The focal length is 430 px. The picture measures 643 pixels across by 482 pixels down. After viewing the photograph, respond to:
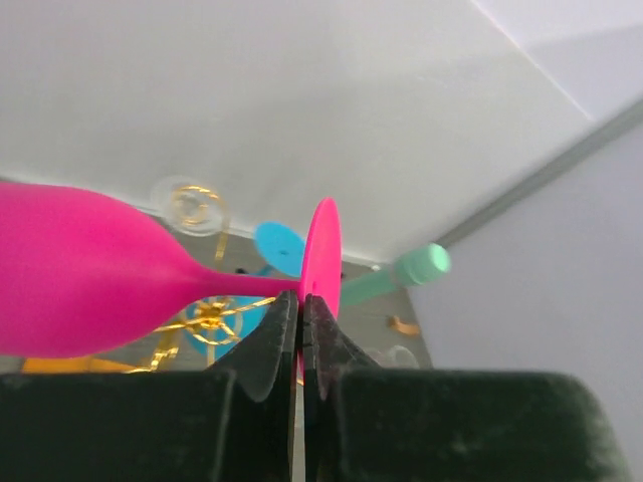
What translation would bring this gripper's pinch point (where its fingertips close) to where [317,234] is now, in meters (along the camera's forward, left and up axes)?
(0.005, -0.007, 0.021)

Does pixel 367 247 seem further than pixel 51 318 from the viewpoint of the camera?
Yes

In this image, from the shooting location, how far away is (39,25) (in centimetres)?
50.6

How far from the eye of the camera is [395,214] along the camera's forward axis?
1021mm

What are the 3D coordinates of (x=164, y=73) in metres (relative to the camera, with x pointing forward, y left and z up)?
(0.595, 0.219, 0.233)

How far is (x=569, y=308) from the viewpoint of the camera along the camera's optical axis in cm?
90.5

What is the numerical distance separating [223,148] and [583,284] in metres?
0.758

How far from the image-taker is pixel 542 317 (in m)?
0.941

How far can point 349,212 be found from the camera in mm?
974

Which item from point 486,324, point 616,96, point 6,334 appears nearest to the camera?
point 6,334

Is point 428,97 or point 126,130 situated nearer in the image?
point 126,130

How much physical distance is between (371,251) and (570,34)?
0.630 m

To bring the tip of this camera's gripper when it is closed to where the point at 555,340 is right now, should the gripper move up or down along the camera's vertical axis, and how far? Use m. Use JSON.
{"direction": "down", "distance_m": 0.189}

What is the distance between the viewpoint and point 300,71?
64.5 cm

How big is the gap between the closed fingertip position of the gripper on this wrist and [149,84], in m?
0.567

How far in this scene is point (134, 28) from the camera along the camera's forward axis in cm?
53.5

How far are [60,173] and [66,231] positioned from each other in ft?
2.212

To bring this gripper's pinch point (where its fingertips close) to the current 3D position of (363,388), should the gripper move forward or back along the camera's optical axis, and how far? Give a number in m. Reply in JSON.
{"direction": "back", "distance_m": 0.115}

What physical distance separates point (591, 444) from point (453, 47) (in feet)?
2.412

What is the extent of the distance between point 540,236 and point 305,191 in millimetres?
536

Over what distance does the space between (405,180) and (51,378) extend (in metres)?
0.921

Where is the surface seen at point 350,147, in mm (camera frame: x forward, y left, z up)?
(804, -52, 173)

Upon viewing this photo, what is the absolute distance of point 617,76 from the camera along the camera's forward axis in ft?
2.644

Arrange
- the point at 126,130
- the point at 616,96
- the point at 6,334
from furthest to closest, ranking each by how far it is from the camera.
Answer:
1. the point at 616,96
2. the point at 126,130
3. the point at 6,334

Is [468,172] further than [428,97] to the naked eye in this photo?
Yes

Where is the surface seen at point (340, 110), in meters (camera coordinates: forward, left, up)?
(0.726, -0.031, 0.217)

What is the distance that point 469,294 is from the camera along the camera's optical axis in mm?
1080
